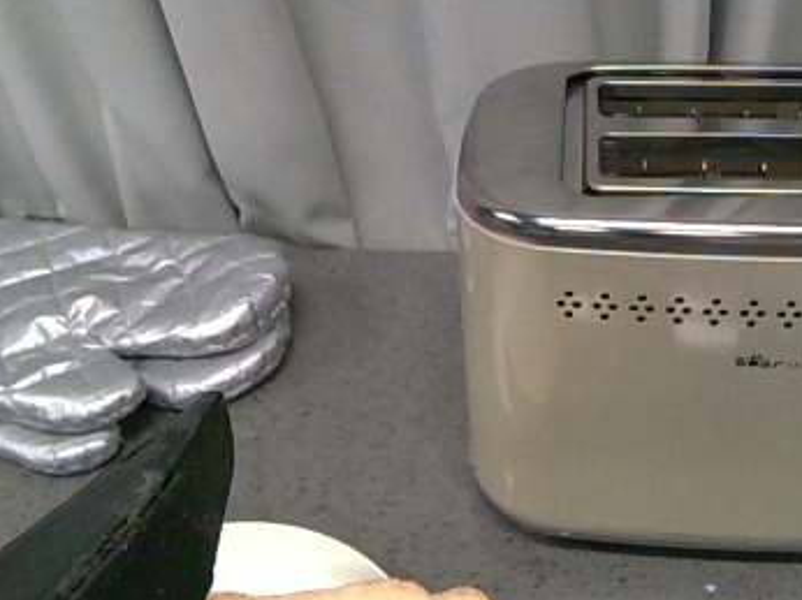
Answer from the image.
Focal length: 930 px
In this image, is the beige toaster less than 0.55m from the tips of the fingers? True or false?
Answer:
true
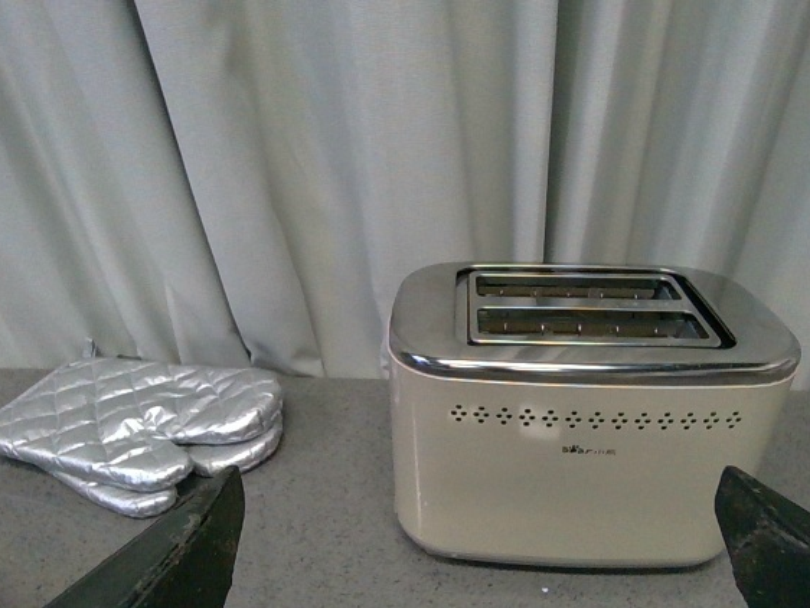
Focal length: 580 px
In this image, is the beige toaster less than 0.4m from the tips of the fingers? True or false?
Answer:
true
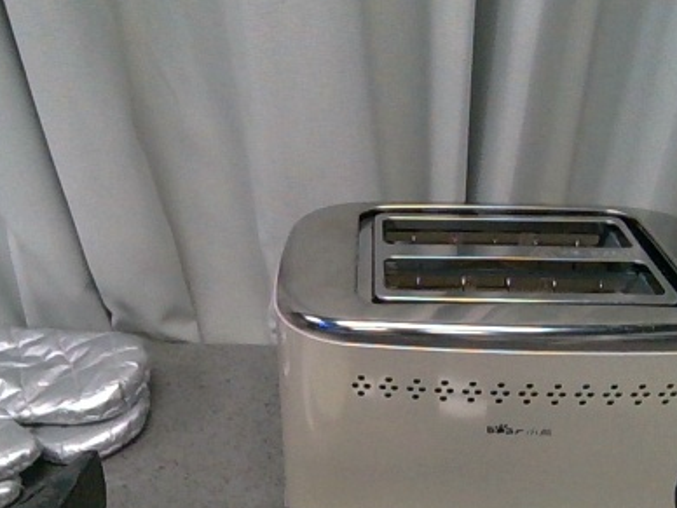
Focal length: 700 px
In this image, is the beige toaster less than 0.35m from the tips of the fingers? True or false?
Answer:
true
